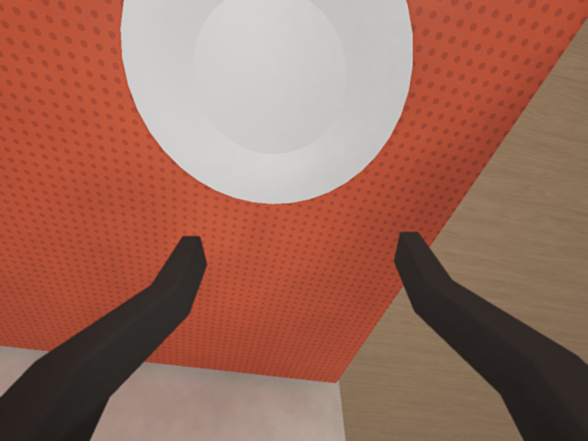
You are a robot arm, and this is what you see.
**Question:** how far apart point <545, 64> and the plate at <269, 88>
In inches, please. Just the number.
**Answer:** 8.6

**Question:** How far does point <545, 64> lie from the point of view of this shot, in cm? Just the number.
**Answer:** 23.5

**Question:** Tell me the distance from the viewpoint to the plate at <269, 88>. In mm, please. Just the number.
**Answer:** 242

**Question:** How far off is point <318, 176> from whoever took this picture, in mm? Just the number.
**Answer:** 280

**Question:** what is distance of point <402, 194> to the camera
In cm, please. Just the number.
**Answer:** 30.8

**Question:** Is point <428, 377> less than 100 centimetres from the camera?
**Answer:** No.

